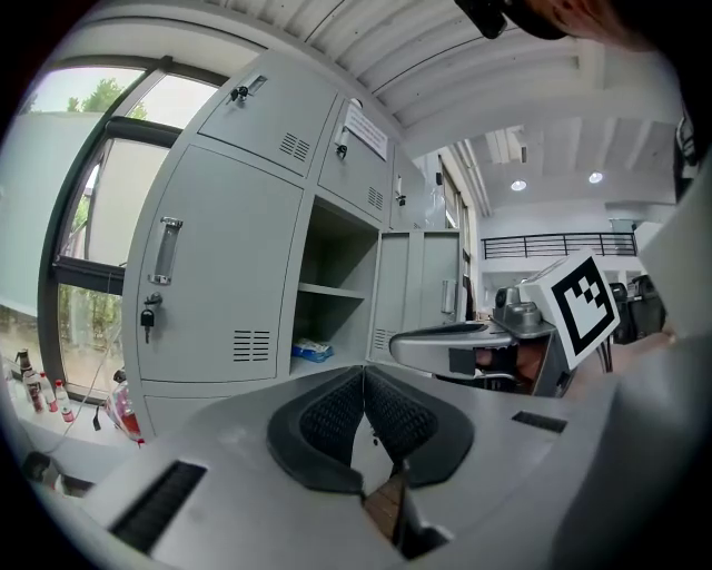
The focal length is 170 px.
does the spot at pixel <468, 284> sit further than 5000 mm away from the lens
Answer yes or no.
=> No
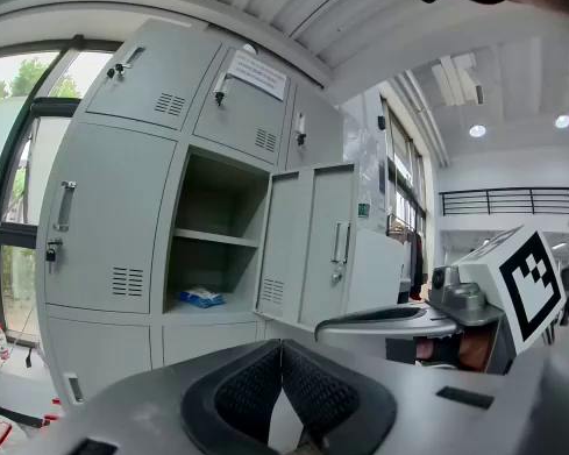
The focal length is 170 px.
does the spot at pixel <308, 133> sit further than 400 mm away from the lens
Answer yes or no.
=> Yes
